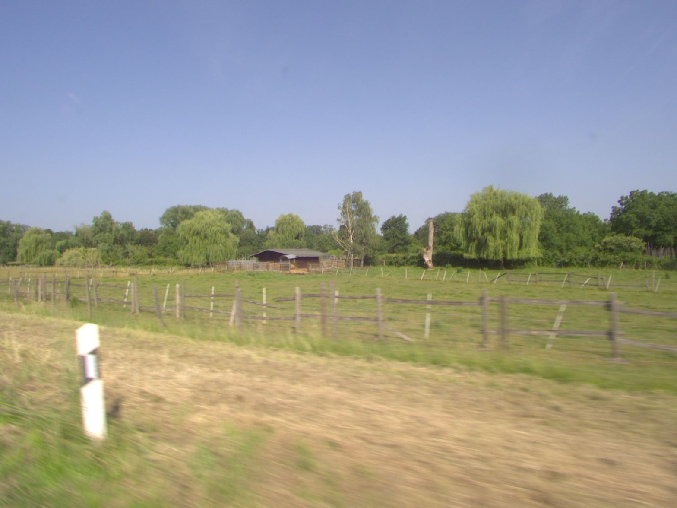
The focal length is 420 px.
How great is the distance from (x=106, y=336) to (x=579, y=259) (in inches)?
2766

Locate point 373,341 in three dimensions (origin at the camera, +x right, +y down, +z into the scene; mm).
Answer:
(975, 2378, 11923)

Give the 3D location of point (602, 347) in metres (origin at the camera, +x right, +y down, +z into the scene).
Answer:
(6.96, 2.39, 11.40)

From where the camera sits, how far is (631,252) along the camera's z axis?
62515mm

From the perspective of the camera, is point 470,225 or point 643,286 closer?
point 643,286

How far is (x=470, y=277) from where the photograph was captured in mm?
54500

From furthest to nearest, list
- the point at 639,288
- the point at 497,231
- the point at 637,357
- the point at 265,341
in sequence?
the point at 497,231 → the point at 639,288 → the point at 265,341 → the point at 637,357

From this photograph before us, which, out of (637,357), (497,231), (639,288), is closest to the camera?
(637,357)

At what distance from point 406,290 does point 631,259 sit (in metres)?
43.2

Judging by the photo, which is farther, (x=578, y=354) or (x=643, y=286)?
(x=643, y=286)

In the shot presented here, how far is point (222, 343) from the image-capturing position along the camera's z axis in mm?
9838

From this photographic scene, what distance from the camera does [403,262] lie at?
79.8 meters

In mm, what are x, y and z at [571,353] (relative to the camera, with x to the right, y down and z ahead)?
(5469, 2250, 10148)

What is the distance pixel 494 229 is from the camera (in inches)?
2503

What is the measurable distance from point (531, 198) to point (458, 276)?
18.4 metres

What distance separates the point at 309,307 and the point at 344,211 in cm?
5764

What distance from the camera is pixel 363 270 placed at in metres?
70.6

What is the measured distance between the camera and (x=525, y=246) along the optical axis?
6451 centimetres

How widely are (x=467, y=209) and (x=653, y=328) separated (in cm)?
5371

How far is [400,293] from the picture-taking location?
35.7 m

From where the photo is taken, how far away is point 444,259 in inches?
2995

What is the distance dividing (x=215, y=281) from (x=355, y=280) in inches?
703

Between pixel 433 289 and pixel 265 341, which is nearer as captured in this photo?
pixel 265 341
